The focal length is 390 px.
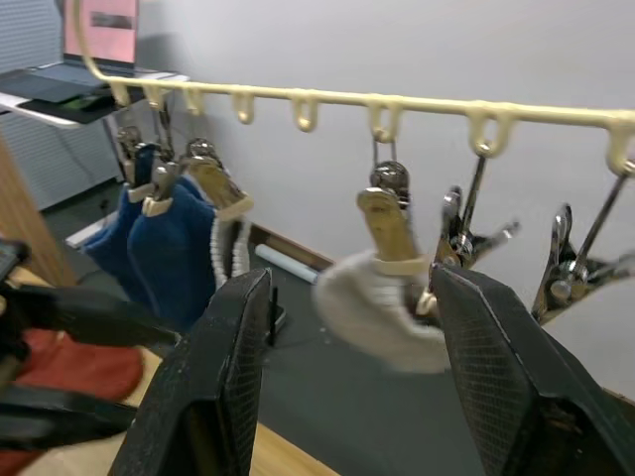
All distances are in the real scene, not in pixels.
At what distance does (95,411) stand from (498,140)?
21.5cm

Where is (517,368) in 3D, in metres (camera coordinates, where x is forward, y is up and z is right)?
(0.062, -0.022, 0.032)

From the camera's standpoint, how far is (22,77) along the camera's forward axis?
3.431ft

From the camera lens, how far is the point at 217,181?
0.726 ft

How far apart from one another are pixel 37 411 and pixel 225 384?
0.129 metres

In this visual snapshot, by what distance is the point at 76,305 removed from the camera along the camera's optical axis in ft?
0.588

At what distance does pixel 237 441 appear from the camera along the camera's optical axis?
6.5 centimetres

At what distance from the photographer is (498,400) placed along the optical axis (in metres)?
0.068

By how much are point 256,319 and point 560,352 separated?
0.057m

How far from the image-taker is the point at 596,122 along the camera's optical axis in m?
0.162

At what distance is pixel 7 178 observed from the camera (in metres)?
0.453

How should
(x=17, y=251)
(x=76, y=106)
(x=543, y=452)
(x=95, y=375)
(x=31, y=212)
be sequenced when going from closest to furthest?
(x=543, y=452)
(x=17, y=251)
(x=95, y=375)
(x=31, y=212)
(x=76, y=106)

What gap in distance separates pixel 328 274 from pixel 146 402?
170 millimetres

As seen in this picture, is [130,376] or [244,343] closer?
[244,343]

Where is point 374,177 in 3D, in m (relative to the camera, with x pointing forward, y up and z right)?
(0.201, 0.031, 0.029)

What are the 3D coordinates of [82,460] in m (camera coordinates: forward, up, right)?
(0.282, -0.167, -0.176)

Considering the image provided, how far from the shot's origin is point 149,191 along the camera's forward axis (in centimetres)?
24.5

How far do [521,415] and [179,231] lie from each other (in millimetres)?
237

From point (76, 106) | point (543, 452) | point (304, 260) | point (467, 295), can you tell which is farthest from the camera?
point (304, 260)

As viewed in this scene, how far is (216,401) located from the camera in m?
0.059

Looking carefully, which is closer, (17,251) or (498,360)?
(498,360)

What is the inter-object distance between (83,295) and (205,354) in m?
0.156

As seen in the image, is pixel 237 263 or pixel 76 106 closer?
pixel 237 263
